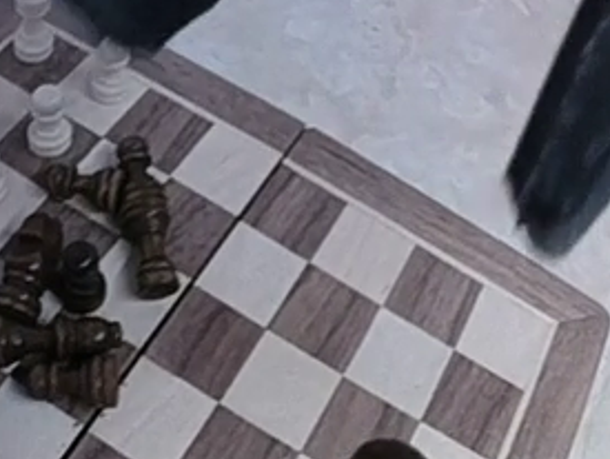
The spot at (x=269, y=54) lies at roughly 0.357 m from the camera.
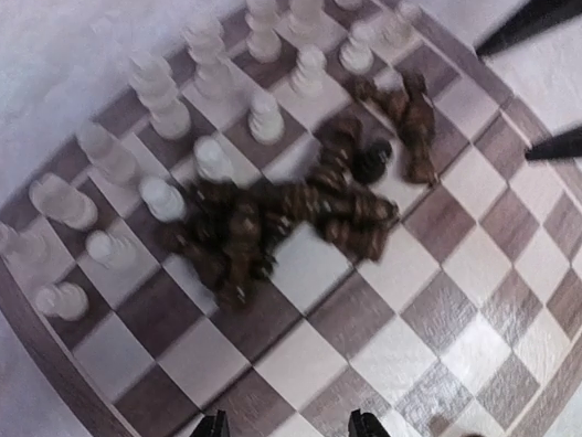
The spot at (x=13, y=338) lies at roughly 0.175 m from the camera.
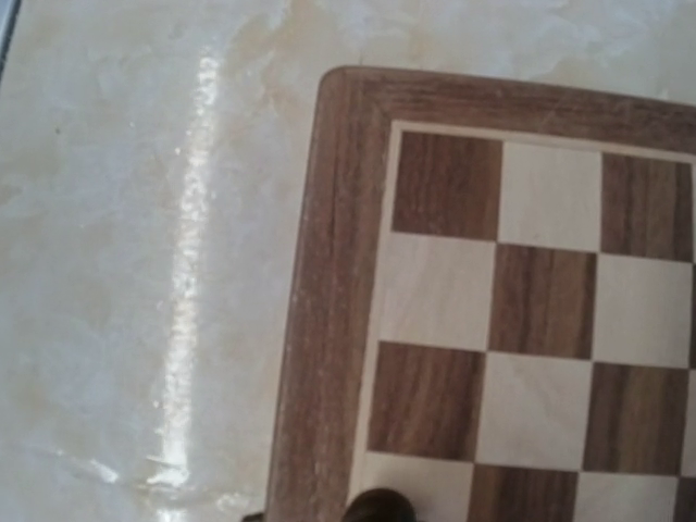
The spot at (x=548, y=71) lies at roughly 0.187 m from the camera.
